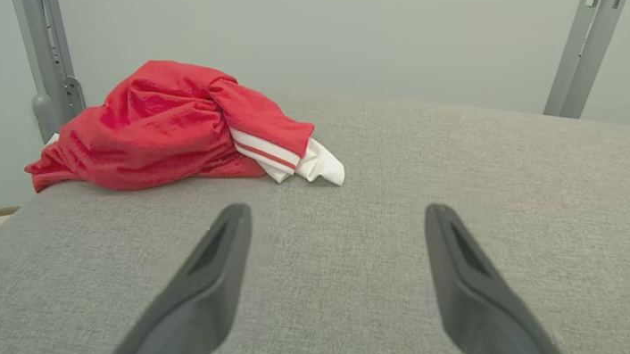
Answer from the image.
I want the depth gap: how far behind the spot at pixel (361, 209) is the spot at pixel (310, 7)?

about 19in

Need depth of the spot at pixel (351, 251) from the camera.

about 11in

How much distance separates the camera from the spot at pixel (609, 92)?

about 32in

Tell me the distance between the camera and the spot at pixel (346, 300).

about 10in

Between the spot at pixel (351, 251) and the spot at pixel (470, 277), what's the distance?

about 8in

